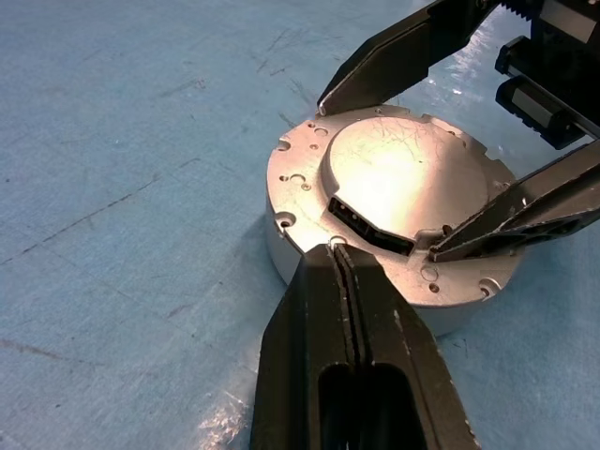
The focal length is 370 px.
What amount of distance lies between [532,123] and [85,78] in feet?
0.725

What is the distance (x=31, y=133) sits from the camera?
0.548 feet

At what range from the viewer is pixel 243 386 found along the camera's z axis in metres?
0.111

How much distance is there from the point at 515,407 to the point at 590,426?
27 millimetres

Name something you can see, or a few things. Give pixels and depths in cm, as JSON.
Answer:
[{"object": "motor housing", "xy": [280, 257], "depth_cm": 12.3}]

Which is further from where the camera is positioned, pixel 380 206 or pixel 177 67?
pixel 177 67

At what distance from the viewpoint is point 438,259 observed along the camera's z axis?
0.349 feet

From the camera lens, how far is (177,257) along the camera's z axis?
0.137 metres

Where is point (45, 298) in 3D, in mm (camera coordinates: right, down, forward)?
(-83, 24, 119)

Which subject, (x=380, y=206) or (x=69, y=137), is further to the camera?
(x=69, y=137)

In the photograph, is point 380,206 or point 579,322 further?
point 579,322

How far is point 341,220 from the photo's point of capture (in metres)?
0.115

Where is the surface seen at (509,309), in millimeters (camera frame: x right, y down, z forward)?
(83, 34, 144)

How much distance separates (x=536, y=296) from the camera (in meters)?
0.150

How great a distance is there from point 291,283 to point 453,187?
0.069m

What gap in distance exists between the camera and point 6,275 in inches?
4.80

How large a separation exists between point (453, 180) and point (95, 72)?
0.654 ft

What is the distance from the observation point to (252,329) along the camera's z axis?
0.123 m
